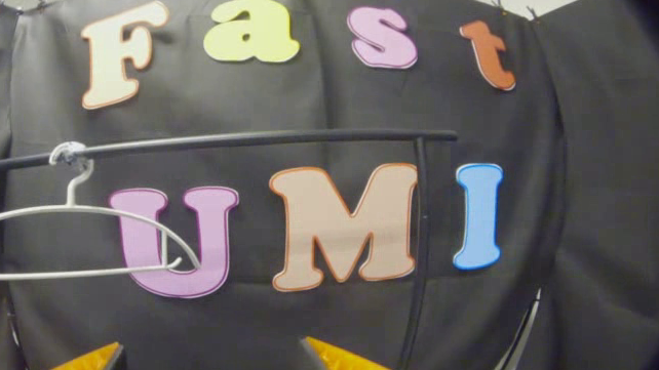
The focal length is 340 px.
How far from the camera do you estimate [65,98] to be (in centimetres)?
63.1

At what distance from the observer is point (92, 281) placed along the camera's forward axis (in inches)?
23.48

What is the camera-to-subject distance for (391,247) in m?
0.733

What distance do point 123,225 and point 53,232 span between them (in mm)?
196

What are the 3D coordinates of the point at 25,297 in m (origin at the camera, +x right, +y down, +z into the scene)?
(-0.750, 0.333, 0.521)

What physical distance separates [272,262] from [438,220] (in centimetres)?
42.0

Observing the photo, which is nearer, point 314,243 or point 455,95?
point 314,243

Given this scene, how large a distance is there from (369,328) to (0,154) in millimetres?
1055

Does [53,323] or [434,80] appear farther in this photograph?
[434,80]

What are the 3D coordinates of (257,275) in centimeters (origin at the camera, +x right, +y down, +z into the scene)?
(-15.1, 22.4, 68.2)

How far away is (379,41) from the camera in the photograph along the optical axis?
2.741 ft

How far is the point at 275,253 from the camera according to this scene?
0.693 metres

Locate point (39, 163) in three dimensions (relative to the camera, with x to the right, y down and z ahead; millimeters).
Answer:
(-362, -42, 299)

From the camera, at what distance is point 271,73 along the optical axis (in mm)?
752

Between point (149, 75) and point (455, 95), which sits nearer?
point (149, 75)

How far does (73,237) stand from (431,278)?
2.895ft

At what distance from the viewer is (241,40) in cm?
75.4

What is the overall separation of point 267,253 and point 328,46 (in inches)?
23.80

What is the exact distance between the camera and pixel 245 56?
0.749 meters

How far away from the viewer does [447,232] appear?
0.788m

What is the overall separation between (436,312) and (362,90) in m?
0.641
